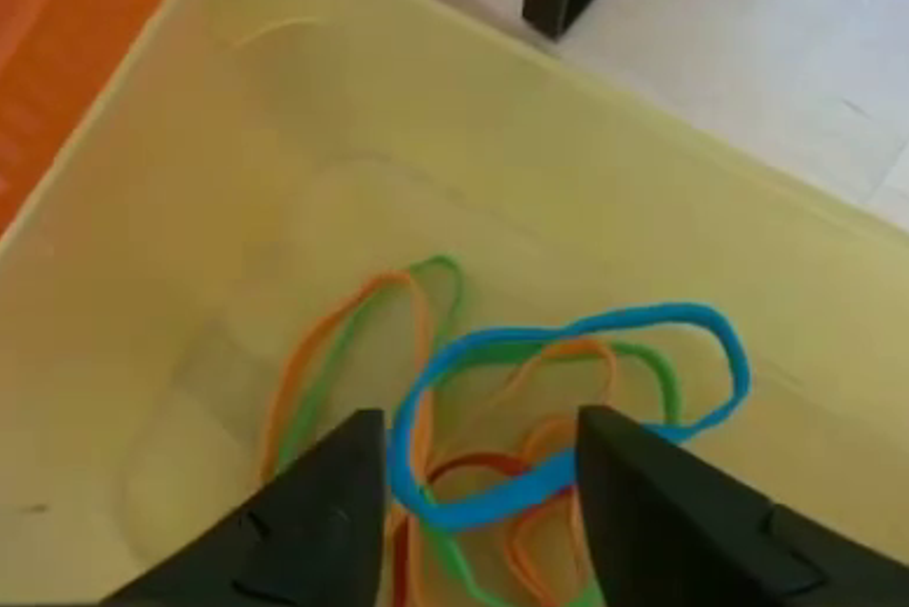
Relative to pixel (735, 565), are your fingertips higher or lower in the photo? In the photo, the fingertips appear higher than pixel (735, 565).
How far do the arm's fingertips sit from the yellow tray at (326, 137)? Straight-line range from the fingertips to the yellow tray: 10.9 centimetres.
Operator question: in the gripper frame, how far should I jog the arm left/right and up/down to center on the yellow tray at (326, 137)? The sideways and vertical offset from the gripper's axis to the yellow tray at (326, 137) is 3.6 centimetres to the left and 3.2 centimetres up.
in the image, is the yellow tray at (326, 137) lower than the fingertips No.
